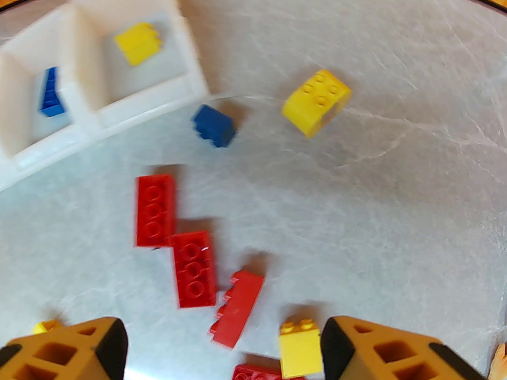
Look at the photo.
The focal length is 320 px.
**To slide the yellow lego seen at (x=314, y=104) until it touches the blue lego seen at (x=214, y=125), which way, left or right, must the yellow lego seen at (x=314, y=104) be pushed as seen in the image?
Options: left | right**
left

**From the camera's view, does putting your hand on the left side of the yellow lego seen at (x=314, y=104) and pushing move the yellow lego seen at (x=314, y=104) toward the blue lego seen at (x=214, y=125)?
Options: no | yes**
no

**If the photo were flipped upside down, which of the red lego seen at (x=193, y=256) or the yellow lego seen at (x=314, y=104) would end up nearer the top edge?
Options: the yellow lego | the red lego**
the red lego

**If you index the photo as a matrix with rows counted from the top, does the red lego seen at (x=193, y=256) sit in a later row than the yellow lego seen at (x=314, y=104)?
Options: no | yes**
yes

